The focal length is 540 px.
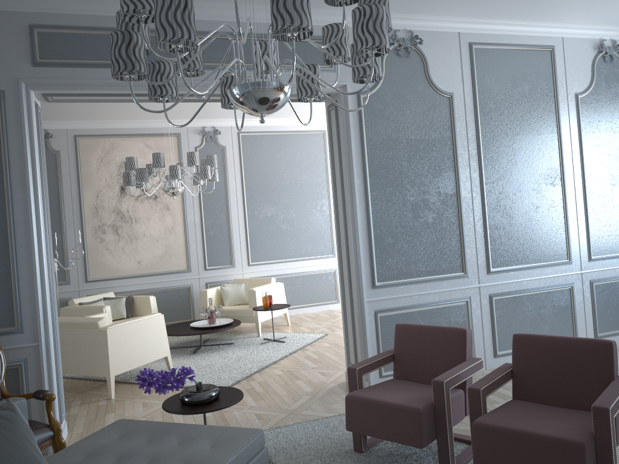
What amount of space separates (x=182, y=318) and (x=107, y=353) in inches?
109

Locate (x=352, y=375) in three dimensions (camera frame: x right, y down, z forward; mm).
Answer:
(227, 816, 2861)

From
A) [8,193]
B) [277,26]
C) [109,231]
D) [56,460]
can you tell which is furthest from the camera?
[109,231]

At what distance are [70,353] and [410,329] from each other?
2941 millimetres

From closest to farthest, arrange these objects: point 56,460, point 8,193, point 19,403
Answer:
1. point 19,403
2. point 56,460
3. point 8,193

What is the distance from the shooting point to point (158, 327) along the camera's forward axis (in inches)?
188

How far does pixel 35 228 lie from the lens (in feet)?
10.6

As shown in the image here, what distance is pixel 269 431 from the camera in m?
3.26

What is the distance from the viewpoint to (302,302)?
7552 mm

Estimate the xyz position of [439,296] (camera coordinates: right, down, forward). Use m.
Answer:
(0.99, 0.57, 4.09)

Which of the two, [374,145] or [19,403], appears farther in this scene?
[374,145]

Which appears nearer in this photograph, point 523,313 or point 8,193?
point 8,193

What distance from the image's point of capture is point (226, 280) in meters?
7.22

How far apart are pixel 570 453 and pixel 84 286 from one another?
598 centimetres

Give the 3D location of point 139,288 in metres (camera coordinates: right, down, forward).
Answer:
(-2.18, 0.84, 6.86)

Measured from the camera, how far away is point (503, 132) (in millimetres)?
4321

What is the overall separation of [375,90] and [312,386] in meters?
2.29

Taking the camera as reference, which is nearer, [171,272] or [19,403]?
[19,403]

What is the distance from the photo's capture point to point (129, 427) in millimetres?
2503

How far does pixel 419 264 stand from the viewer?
4044 mm

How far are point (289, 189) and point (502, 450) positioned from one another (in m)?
5.64

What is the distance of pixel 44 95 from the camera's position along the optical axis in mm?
3341

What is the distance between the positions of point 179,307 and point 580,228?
4.81 m
